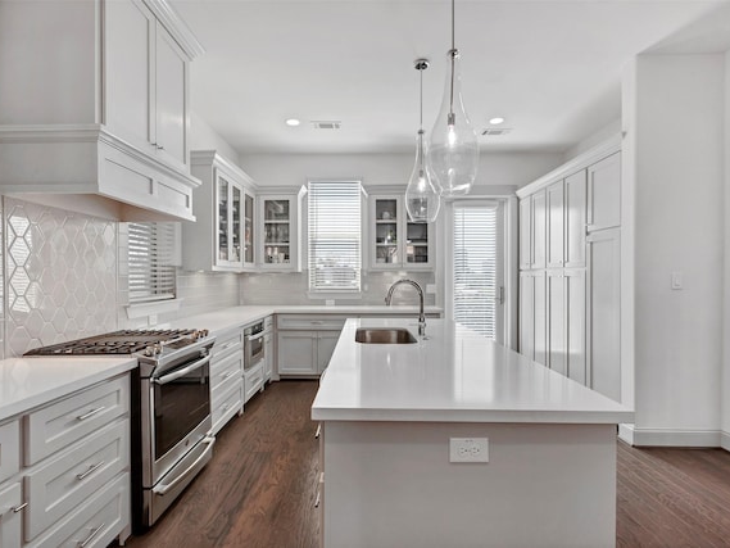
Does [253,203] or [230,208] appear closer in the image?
[230,208]

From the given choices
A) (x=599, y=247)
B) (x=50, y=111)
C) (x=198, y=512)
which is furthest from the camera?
(x=599, y=247)

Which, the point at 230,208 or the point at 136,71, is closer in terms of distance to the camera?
the point at 136,71

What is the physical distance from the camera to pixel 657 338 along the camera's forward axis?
121 inches

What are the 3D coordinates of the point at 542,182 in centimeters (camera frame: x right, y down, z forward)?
(191, -99, 460)

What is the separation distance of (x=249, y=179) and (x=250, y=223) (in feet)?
1.74

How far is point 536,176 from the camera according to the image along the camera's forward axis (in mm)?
5403

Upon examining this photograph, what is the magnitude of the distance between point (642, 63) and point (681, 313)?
5.98ft

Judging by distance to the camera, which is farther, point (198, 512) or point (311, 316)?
point (311, 316)

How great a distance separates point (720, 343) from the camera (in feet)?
10.0

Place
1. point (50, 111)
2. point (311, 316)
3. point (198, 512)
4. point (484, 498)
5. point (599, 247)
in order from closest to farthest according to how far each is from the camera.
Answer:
point (484, 498) < point (50, 111) < point (198, 512) < point (599, 247) < point (311, 316)

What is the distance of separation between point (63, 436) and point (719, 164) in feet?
13.7

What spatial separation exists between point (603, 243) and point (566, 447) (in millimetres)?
2730

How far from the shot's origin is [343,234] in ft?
17.3

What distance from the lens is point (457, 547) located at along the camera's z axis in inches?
48.7

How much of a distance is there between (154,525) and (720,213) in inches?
160

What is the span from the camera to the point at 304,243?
206 inches

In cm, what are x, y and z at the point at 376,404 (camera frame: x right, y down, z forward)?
(3, 38, 123)

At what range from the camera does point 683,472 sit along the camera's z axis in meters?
2.68

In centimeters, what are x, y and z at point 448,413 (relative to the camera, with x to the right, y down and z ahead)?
(24, 40, 120)

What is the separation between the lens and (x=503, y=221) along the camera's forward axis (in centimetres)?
549

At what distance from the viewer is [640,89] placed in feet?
10.1

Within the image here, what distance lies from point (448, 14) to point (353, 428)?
7.86ft
